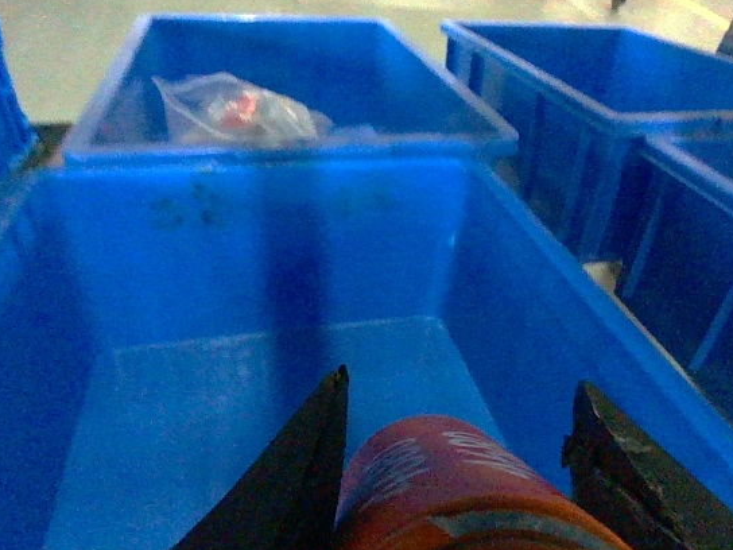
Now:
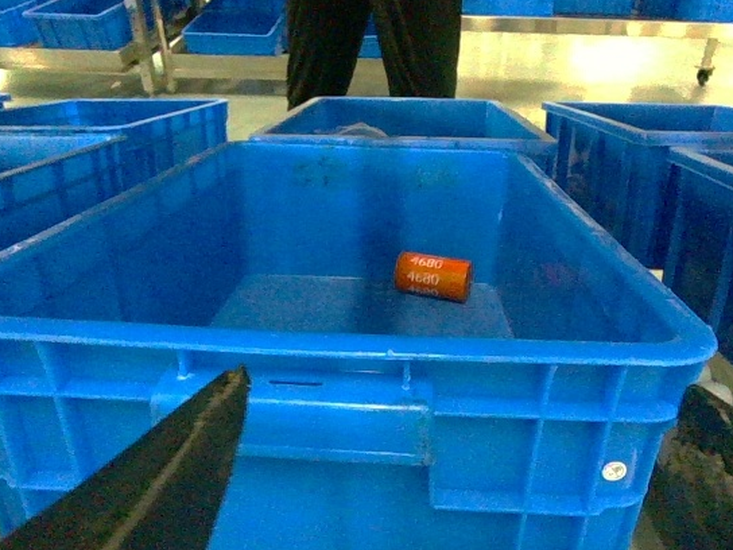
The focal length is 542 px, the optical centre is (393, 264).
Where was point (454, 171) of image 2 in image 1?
[393, 191]
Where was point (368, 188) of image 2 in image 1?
[271, 222]
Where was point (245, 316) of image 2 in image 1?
[114, 448]
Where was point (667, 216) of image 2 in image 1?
[629, 213]
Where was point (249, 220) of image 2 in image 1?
[89, 283]
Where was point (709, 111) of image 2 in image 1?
[615, 34]
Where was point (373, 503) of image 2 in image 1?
out of view
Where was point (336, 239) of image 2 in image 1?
[228, 291]
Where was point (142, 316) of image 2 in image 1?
out of view
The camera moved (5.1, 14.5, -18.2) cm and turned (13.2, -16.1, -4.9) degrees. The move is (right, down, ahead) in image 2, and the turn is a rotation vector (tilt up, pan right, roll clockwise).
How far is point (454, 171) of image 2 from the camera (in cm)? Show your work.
Same point in image 1: (393, 191)
Lens distortion: small
With the camera's turn undone = (393, 191) rotated by (-13.2, 16.1, 4.9) degrees = (551, 324)
Shift in y = 324 - 171 = 153 px
Pixels from centre = 324 - 264 = 60 px
Depth = (focal length * move down - pixels from centre * move ahead) / shift = (542 * 14.5 - 60 * (-18.2)) / 153 = (7859 - (-1092)) / 153 = 8951 / 153 = 58.5 cm
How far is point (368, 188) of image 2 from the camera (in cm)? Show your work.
Same point in image 1: (271, 222)
Lens distortion: small
With the camera's turn undone = (271, 222) rotated by (-13.2, 16.1, 4.9) degrees = (424, 344)
Shift in y = 344 - 188 = 156 px
Pixels from centre = 344 - 264 = 80 px
Depth = (focal length * move down - pixels from centre * move ahead) / shift = (542 * 14.5 - 80 * (-18.2)) / 156 = (7859 - (-1456)) / 156 = 9315 / 156 = 59.7 cm
